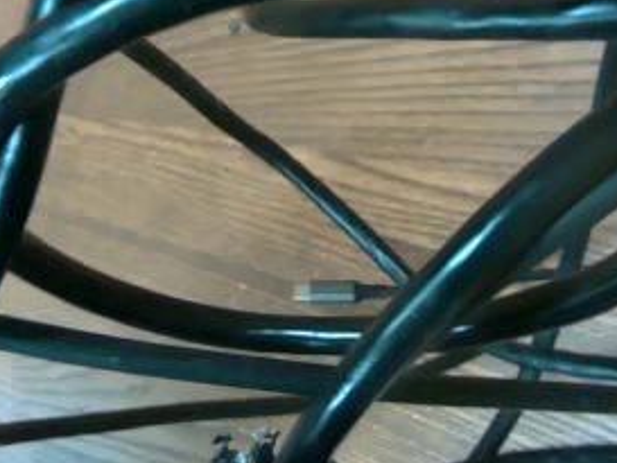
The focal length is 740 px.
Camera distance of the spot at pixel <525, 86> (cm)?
33.6 centimetres from the camera.
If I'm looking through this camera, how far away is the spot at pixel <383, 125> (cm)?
38.1 centimetres.
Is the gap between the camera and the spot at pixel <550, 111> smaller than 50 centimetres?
Yes
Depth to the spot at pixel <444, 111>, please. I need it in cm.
Maybe 36.0 centimetres.
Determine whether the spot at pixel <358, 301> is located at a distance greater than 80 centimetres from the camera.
No
